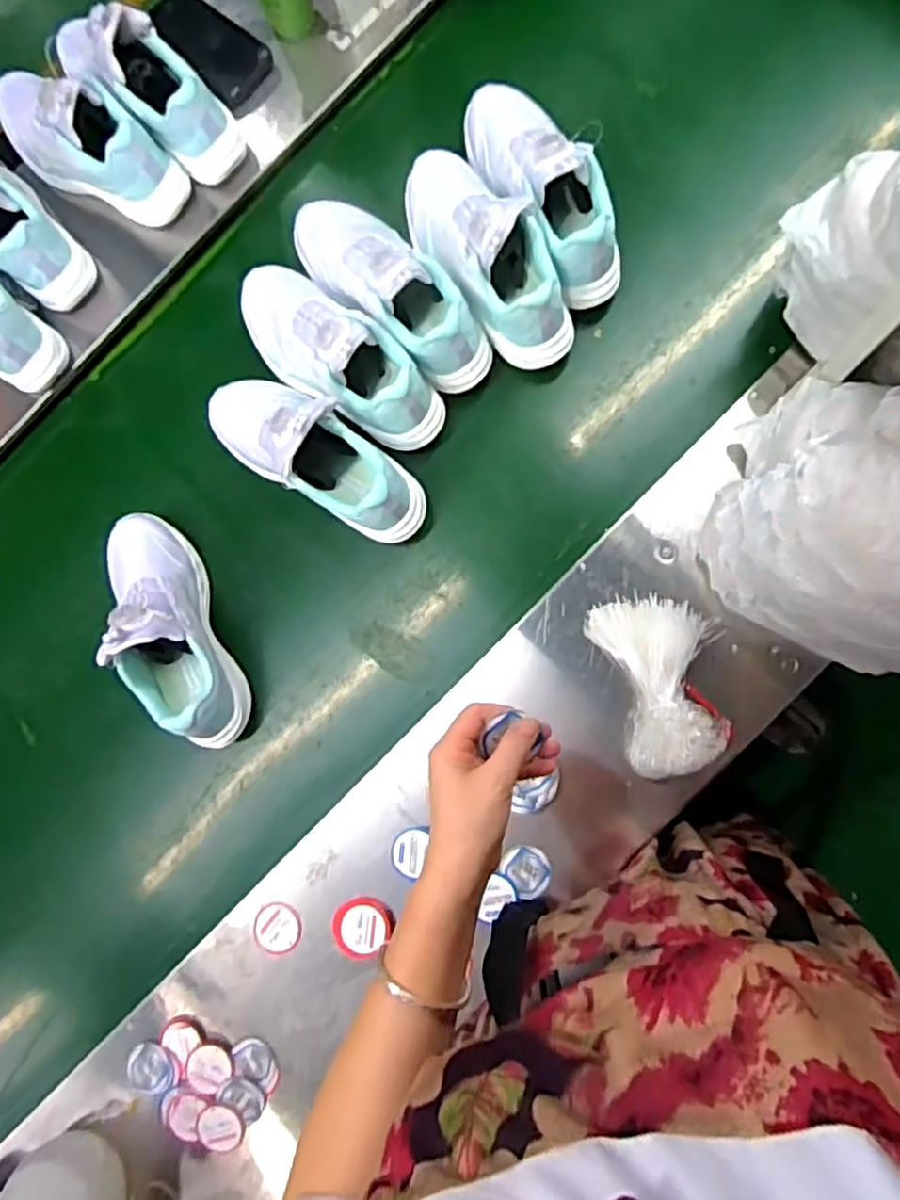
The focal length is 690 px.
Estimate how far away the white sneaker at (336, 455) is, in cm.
69.1
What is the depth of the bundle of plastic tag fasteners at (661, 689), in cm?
64.8
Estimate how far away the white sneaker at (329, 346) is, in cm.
70.4
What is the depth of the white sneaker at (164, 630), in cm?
70.6
